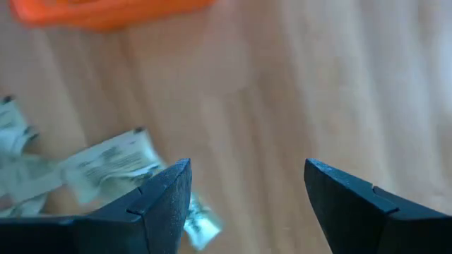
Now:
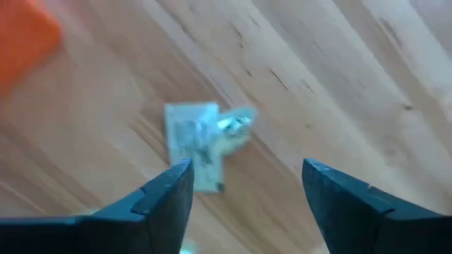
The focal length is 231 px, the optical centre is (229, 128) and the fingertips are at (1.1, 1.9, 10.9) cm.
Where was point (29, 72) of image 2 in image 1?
[173, 14]
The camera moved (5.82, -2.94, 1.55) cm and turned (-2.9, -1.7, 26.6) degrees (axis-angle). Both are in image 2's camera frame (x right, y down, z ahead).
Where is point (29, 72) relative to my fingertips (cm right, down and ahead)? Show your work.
Same point in image 1: (173, 14)
Lens distortion: small
With the camera's turn undone = (173, 14) rotated by (2.9, 1.7, -26.6) degrees = (131, 37)
Disparity in x = 131 − 29 = 102 px
Pixels from centre = 131 − 229 = -98 px
Depth = (focal length × move right − pixels from centre × move ahead) / disparity = (231 × 5.82 − (-98) × 1.55) / 102 = (1344.42 − (-151.9)) / 102 = 1496.32 / 102 = 14.7 cm
Right of the camera ≈ -13.0 cm
Down from the camera ≈ -3.6 cm
From the fingertips = (right, down, depth) − fingertips = (-13.0, -3.6, 14.7) − (1.1, 1.9, 10.9) = (-14.1, -5.5, 3.8) cm
Between the fingers? no
